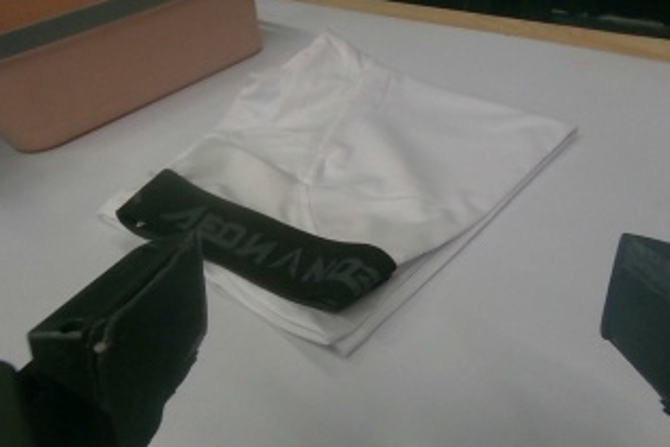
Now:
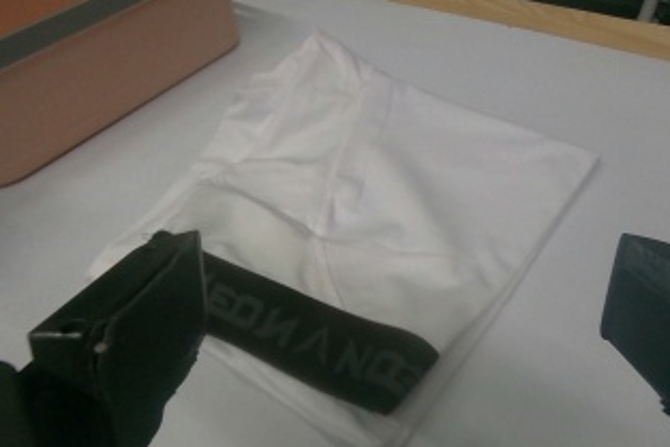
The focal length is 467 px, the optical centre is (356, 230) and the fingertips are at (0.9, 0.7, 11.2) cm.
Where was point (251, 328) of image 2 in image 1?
[232, 248]
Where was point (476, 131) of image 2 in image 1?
[462, 109]
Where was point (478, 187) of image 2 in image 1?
[458, 150]
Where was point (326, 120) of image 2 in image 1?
[326, 100]
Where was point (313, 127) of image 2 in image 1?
[314, 105]
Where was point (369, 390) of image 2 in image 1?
[328, 290]
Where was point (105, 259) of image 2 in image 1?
[117, 201]
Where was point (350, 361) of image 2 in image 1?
[316, 271]
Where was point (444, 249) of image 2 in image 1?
[417, 193]
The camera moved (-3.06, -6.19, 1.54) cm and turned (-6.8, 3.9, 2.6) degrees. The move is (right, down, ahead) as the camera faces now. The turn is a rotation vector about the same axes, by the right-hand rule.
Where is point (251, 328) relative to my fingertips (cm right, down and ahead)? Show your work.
Same point in image 1: (232, 248)
Lens distortion: small
With the camera's turn undone = (232, 248) rotated by (6.8, -3.9, -2.6) degrees = (197, 199)
Parallax in y = 199 - 328 = -129 px
Pixels from centre = 199 - 230 = -31 px
Depth = (focal length * move down - pixels from centre * move ahead) / parallax = (467 * (-6.19) - (-31) * 1.54) / (-129) = (-2890.73 - (-47.74)) / (-129) = -2842.99 / (-129) = 22.0 cm
Right of the camera = (x - centre x) * depth / focal length = (251 - 356) * 22.0 / 467 = -4.9 cm
Down from the camera = (y - centre y) * depth / focal length = (328 - 230) * 22.0 / 467 = 4.6 cm
Offset = (right, down, depth) - fingertips = (-4.9, 4.6, 22.0) - (0.9, 0.7, 11.2) = (-5.8, 3.9, 10.8) cm
If I closed now, would that point be between the fingertips? no
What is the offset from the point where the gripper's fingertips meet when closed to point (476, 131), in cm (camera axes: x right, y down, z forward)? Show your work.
Same point in image 1: (462, 109)
Lens distortion: small
With the camera's turn undone = (462, 109) rotated by (6.8, -3.9, -2.6) degrees = (426, 46)
Parallax in y = 46 - 131 = -85 px
Pixels from centre = 46 - 230 = -184 px
Depth = (focal length * move down - pixels from centre * move ahead) / parallax = (467 * (-6.19) - (-184) * 1.54) / (-85) = (-2890.73 - (-283.36)) / (-85) = -2607.37 / (-85) = 30.7 cm
Right of the camera = (x - centre x) * depth / focal length = (476 - 356) * 30.7 / 467 = 7.9 cm
Down from the camera = (y - centre y) * depth / focal length = (131 - 230) * 30.7 / 467 = -6.5 cm
Offset = (right, down, depth) - fingertips = (7.9, -6.5, 30.7) - (0.9, 0.7, 11.2) = (7.0, -7.2, 19.5) cm
If I closed now, would that point be between the fingertips? no
